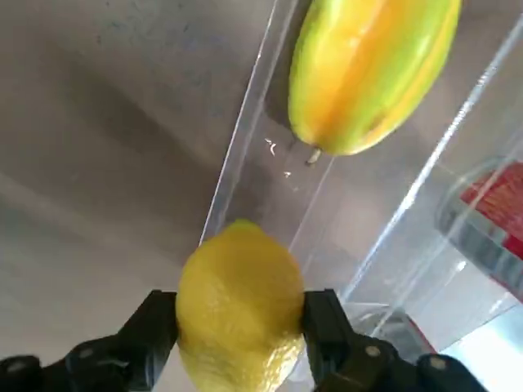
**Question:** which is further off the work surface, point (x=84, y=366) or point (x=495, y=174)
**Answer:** Point (x=84, y=366).

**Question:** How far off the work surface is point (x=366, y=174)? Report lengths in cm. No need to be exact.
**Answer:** 0 centimeters.

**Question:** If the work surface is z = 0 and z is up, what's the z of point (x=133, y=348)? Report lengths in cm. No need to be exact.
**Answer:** 12 centimeters.

